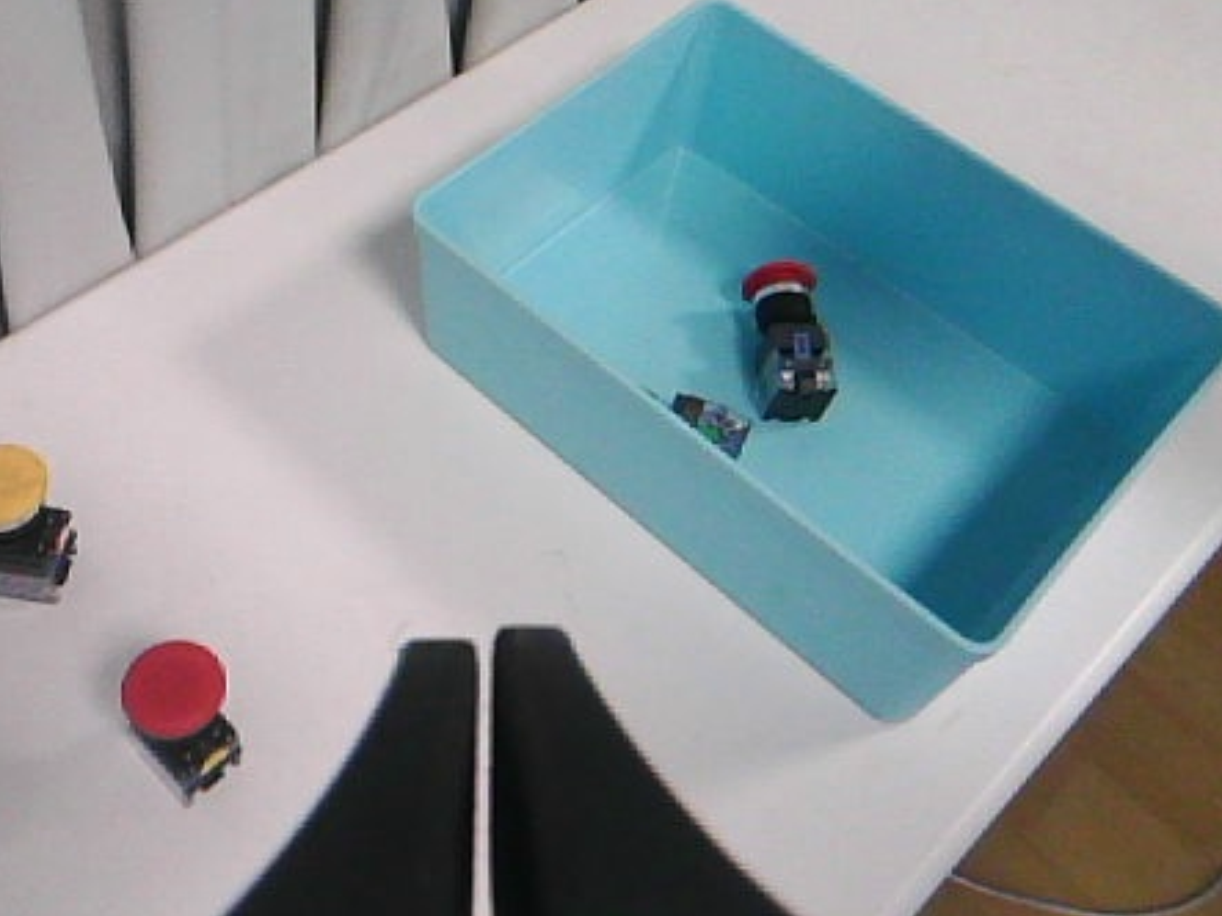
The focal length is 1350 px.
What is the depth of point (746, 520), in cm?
57.7
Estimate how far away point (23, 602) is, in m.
0.60
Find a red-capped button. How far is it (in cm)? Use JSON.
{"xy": [172, 688], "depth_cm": 50.8}
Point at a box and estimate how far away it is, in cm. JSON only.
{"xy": [1019, 357], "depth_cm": 72.4}
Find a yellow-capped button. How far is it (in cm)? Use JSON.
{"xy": [1, 481], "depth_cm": 55.0}
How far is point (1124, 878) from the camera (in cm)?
136.0
